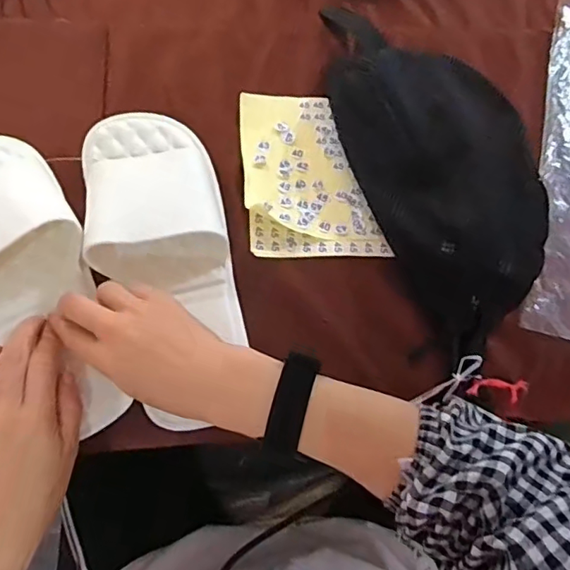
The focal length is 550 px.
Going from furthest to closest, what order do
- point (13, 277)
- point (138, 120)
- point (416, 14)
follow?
point (416, 14), point (138, 120), point (13, 277)

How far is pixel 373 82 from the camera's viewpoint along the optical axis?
0.493 metres

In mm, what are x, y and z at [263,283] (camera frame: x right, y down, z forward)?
(-19, -1, 479)

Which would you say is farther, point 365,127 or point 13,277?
point 365,127

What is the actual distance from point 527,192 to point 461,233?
6.5 centimetres

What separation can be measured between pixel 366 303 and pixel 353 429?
168 millimetres

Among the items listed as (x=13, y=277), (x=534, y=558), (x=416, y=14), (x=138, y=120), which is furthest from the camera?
(x=416, y=14)

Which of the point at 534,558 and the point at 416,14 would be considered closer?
the point at 534,558

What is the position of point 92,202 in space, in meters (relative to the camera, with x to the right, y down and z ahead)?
(-0.156, -0.067, 0.446)

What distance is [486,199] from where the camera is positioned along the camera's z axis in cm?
46.3

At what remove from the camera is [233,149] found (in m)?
0.520

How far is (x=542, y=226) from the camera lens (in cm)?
46.0

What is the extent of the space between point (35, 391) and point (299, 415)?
0.189m

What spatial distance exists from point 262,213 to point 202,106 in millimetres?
137

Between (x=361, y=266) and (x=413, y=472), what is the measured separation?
217mm

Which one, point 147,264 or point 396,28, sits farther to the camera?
point 396,28

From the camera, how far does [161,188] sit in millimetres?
460

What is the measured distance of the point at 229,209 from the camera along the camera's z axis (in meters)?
0.488

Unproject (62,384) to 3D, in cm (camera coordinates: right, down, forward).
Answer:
(-16.3, 7.3, 40.4)

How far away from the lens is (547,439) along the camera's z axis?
1.075 ft

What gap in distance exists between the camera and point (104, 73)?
54.3 centimetres

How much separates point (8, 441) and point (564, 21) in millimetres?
655

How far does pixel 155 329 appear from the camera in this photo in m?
0.366
